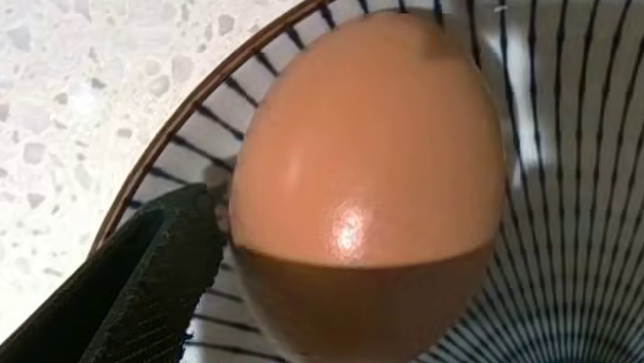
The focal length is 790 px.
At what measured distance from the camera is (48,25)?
0.17m

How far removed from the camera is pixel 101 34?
0.17m

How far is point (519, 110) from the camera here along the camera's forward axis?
0.501 feet

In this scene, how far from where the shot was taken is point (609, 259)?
154 mm

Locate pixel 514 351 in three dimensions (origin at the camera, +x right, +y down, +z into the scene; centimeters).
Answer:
(3.9, 3.5, 15.7)

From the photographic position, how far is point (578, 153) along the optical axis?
0.501 ft

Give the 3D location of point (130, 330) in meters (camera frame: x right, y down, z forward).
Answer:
(-0.021, 0.017, 0.092)

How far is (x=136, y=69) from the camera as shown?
16.4 centimetres

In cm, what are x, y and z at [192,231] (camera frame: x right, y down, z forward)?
(-1.7, 0.7, 11.3)

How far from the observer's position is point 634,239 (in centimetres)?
15.3

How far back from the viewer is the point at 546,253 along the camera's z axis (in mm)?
155

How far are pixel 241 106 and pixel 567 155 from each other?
0.07 m

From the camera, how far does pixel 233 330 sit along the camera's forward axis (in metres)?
0.16
